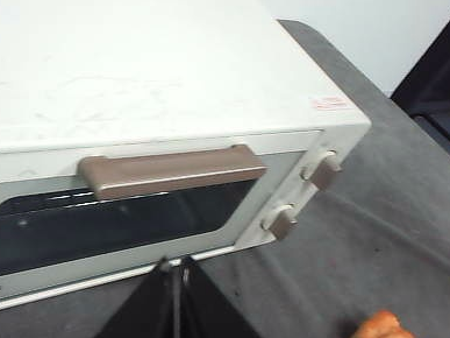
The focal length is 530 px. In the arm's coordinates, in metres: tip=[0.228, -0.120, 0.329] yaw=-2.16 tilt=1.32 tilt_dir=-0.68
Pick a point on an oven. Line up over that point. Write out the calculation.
Oven: at (86, 112)
Where the gripper would land: below the picture
Offset right in the picture ≈ -0.029 m
Offset up in the picture ≈ 0.187 m
Picture right, in the arm's axes = (cos(yaw), sin(yaw)) = (cos(-2.16), sin(-2.16)) = (-0.556, -0.831)
Picture up, in the arm's axes = (-sin(yaw), cos(yaw)) = (0.831, -0.556)
Move = offset right × picture right + offset up × picture up = -0.029 × (-0.556, -0.831) + 0.187 × (0.831, -0.556) = (0.172, -0.080) m
Target = tip + move = (0.228, -0.120) + (0.172, -0.080) = (0.400, -0.200) m
Length of the move = √(0.172² + (-0.080)²) = 0.190 m
Lined up before moving (within 0.02 m)? 0.190 ≥ 0.02, so no
